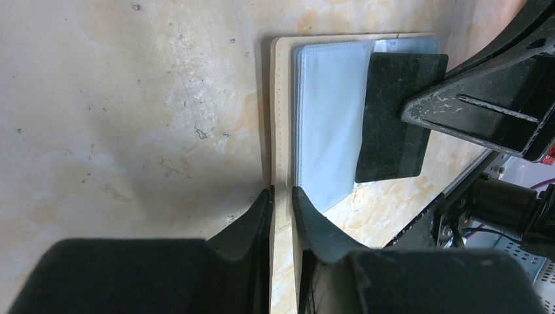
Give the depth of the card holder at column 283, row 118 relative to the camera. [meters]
~0.138 m

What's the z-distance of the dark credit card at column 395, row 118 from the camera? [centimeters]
~18.5 cm

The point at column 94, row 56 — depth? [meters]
~0.088 m

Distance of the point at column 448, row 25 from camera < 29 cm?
Yep

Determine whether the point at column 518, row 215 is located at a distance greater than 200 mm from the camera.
Yep

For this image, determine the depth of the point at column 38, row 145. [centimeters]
~8.6 cm

